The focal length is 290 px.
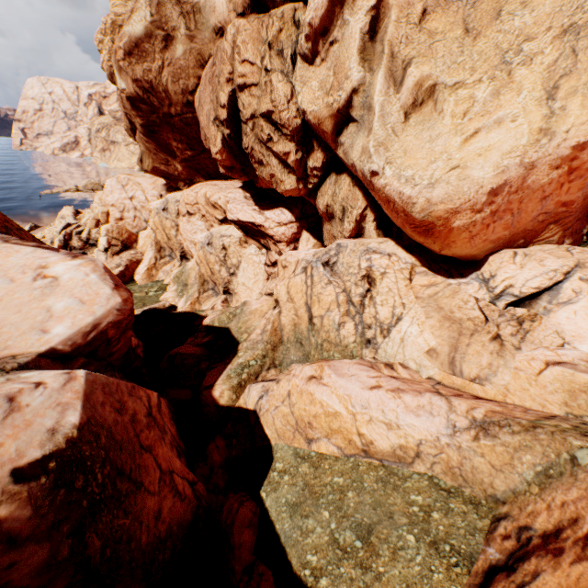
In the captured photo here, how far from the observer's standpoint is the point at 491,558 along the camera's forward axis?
633 centimetres

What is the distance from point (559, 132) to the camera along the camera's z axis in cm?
991

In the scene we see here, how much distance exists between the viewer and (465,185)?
9.97 meters

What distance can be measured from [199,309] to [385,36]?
23493 millimetres

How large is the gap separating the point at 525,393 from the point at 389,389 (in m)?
4.27

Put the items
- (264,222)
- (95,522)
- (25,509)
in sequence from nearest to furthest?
(25,509), (95,522), (264,222)

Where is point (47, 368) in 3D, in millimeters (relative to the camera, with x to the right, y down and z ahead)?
(-7060, 2143, 8414)

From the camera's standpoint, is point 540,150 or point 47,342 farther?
point 540,150

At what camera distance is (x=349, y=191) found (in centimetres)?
1573

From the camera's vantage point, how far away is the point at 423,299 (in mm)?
12953

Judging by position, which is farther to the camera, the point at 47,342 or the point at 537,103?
the point at 537,103

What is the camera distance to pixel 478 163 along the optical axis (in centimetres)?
1011

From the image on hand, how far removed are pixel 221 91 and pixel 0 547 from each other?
1905 cm

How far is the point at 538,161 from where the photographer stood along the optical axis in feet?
33.3

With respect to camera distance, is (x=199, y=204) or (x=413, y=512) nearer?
(x=413, y=512)

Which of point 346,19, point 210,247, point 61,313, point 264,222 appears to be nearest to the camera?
point 61,313

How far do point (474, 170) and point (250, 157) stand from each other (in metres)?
13.0

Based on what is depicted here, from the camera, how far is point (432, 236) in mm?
11352

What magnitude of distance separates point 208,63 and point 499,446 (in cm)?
2574

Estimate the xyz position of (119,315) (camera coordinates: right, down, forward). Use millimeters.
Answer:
(-6417, 796, 10836)

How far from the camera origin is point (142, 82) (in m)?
23.8

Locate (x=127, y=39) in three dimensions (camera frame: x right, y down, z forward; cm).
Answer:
(-1271, -1936, 2241)

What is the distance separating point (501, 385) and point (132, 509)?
37.8 feet
